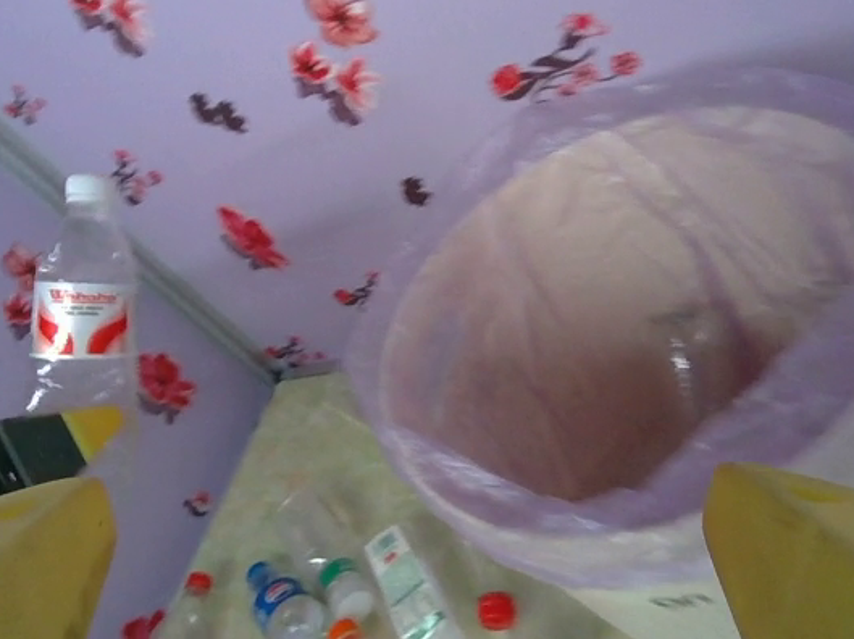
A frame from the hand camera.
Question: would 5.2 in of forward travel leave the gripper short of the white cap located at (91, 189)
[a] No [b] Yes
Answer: b

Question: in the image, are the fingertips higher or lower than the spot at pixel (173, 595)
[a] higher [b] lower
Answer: a

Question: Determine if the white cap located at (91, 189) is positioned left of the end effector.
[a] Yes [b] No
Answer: a

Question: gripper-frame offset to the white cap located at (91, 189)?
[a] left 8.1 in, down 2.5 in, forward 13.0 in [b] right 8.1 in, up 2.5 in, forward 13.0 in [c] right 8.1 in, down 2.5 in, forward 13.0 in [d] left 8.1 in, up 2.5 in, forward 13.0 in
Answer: a

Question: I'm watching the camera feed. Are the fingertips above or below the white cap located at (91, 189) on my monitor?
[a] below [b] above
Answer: a

